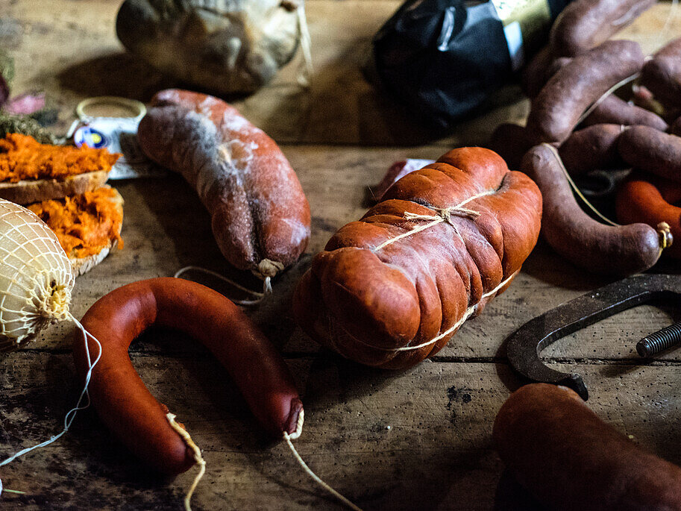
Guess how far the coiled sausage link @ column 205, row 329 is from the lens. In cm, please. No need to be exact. That's 58 cm.
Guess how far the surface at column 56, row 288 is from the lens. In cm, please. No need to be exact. That's 55 cm.
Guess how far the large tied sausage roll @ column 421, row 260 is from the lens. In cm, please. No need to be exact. That's 54 cm.
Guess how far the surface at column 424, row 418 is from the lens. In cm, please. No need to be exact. That's 57 cm.
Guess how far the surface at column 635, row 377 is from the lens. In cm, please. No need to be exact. That's 60 cm.
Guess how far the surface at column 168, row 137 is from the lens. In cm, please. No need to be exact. That's 70 cm.
